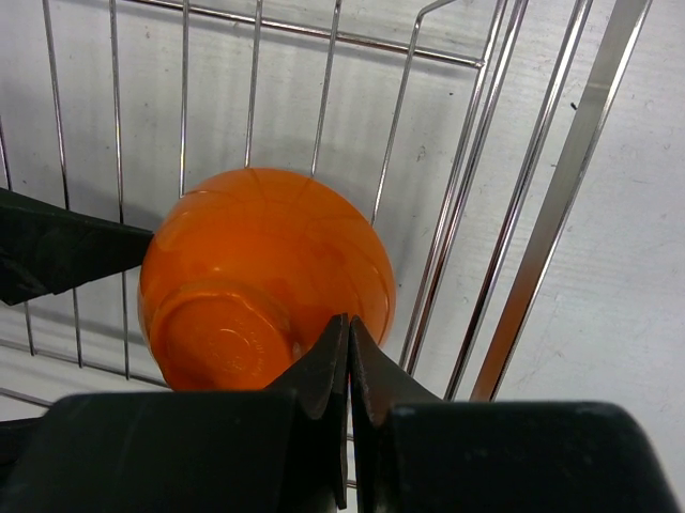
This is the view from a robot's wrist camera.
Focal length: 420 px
Input: closest to cam between the surface at (x=106, y=52) and the surface at (x=345, y=301)?
Output: the surface at (x=345, y=301)
Input: camera to the surface at (x=410, y=224) distance pls
Don't use digits.
Output: twenty-one centimetres
Input: Is it the surface at (x=568, y=389) or the surface at (x=204, y=82) that's farther from the camera?
Output: the surface at (x=568, y=389)
Input: I want to know how far the surface at (x=345, y=301) is from the surface at (x=33, y=89). Don't use digits.
Output: twenty centimetres
